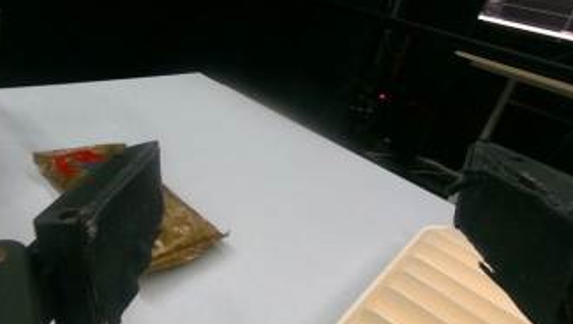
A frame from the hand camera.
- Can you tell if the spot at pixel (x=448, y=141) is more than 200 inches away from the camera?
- no
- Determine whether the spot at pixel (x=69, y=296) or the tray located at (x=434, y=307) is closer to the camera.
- the spot at pixel (x=69, y=296)
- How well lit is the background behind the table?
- Very dark
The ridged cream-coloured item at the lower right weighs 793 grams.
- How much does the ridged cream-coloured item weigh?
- The ridged cream-coloured item weighs 793 grams.
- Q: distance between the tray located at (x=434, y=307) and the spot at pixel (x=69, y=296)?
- roughly 9.7 inches
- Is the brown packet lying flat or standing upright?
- Lying flat
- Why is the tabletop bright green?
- The tabletop isn't green; it's white.
